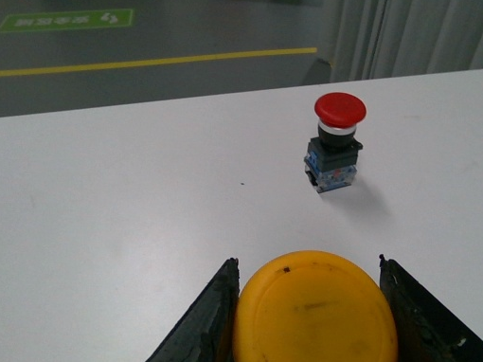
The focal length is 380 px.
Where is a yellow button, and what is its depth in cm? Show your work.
Location: (315, 331)
Opposite edges: (234, 330), (396, 330)
Apparent span = 396 − 234 = 162 px
Real span ≈ 3.5 cm
Distance = focal length × real span ÷ apparent span = 380 × 3.5 ÷ 162 = 8.2 cm
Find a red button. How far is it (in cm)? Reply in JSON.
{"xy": [335, 151], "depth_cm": 29.2}
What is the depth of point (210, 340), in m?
0.07
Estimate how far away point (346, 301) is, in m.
0.08
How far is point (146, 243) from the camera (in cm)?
27.7
